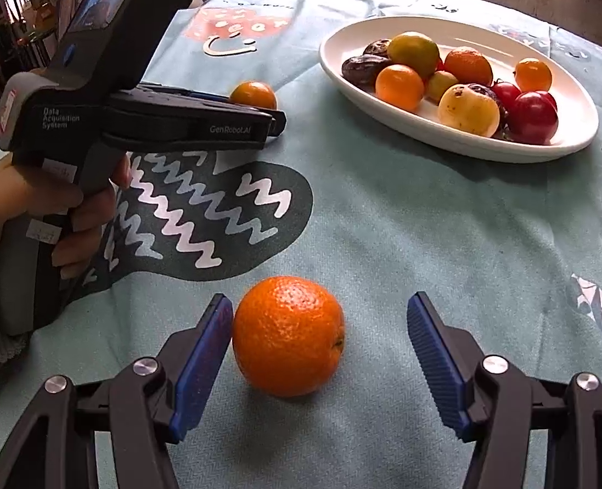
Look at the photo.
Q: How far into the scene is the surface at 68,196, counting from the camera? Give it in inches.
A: It's 4.8 inches away.
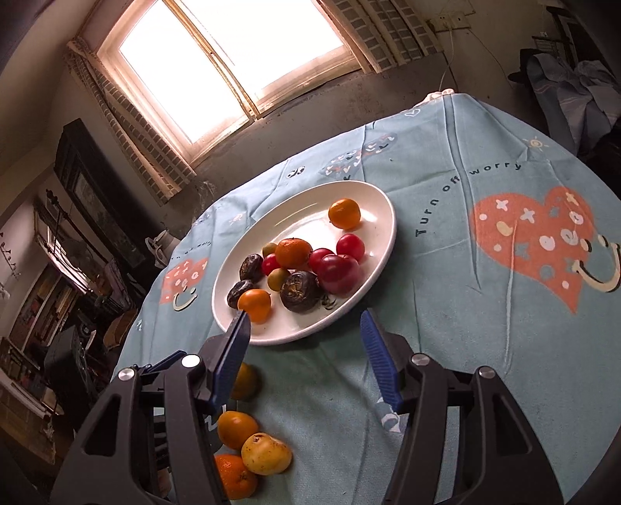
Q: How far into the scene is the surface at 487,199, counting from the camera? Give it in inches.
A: It's 7.5 inches away.
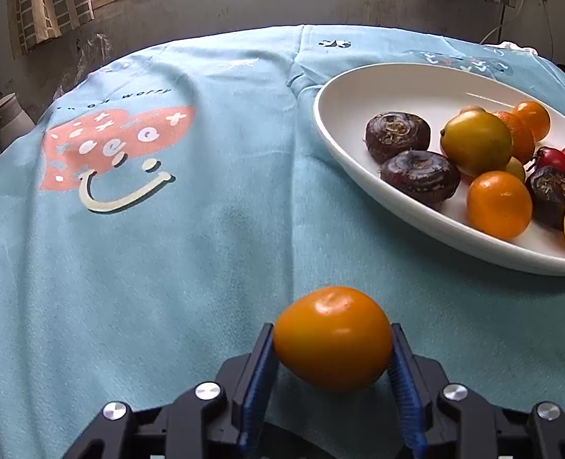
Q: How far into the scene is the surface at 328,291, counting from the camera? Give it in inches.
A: It's 4.1 inches away.
